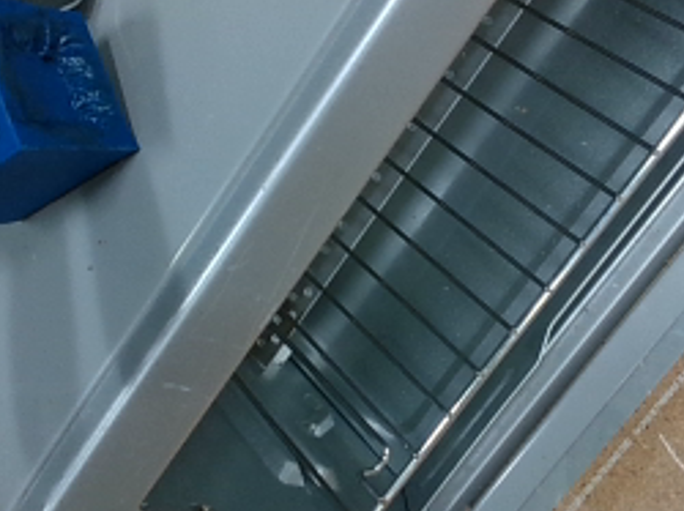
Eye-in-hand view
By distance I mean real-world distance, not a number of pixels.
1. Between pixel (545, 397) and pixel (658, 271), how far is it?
approx. 63 mm
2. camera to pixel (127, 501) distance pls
approx. 222 mm
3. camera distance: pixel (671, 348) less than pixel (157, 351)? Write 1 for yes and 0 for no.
0
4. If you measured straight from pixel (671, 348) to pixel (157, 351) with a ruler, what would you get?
approx. 197 mm
